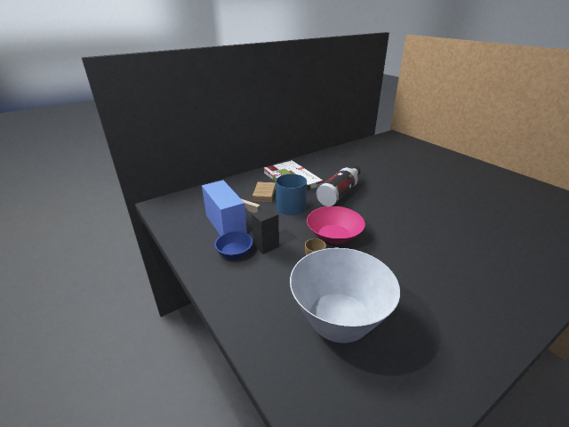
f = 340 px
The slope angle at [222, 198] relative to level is 0°.
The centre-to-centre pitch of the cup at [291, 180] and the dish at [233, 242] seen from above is 24.4 cm.
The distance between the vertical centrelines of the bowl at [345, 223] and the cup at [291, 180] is 17.3 cm.
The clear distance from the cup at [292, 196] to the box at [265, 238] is 11.9 cm.
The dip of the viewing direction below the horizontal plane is 33°.
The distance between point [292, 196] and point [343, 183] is 17.3 cm.
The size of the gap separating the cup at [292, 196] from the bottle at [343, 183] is 3.5 cm.
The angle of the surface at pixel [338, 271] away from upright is 23°.
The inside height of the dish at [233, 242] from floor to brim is 2.3 cm.
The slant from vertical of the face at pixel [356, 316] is 90°.
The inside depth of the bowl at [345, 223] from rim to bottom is 3.9 cm.
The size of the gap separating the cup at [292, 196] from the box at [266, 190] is 2.1 cm.
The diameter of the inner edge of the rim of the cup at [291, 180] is 8.3 cm.
